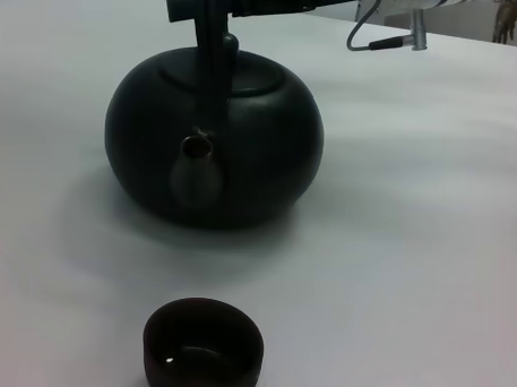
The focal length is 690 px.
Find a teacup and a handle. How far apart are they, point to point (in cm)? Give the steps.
Teacup: at (204, 344), depth ≈ 31.7 cm
Handle: at (206, 2), depth ≈ 36.3 cm
Offset across the image ≈ 16.5 cm
Depth offset = 36.3 - 31.7 = 4.6 cm
Distance = sqrt(offset across the image^2 + depth offset^2) = sqrt(16.5^2 + 4.6^2) = 17.1 cm
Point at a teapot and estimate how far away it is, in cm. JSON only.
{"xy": [212, 145], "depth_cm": 36.3}
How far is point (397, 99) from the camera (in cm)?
61.4
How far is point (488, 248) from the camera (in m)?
0.42
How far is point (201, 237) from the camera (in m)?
0.41
